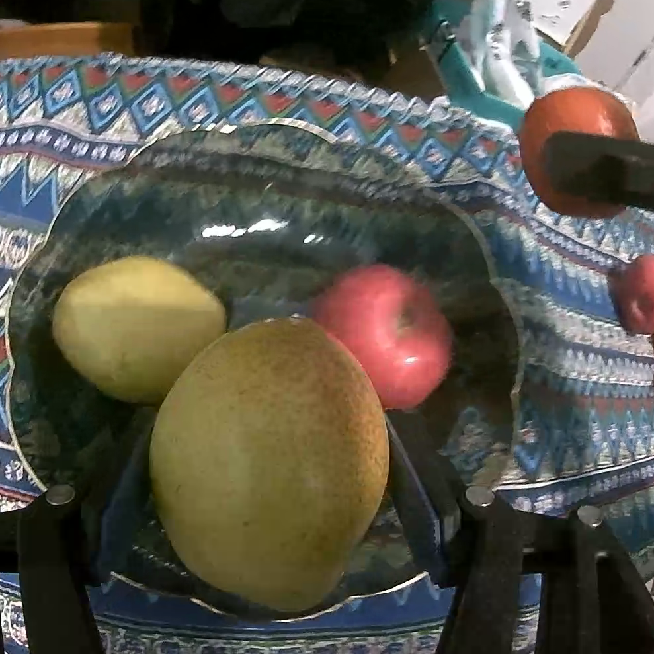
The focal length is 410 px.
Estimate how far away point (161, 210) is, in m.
0.212
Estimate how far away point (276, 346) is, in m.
0.094
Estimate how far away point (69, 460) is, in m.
0.169
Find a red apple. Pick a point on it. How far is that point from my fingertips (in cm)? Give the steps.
Where the fingertips would meet: at (266, 414), depth ≈ 13.1 cm
Red apple: at (374, 309), depth ≈ 16.7 cm
Ahead = object depth − fingertip depth = 16.7 − 13.1 = 3.6 cm
Right of the fingertips ≈ 4.5 cm
Down from the fingertips ≈ -3.5 cm
Straight-line distance = √(ahead² + right² + down²) = √(3.6² + 4.5² + (-3.5)²) = 6.7 cm
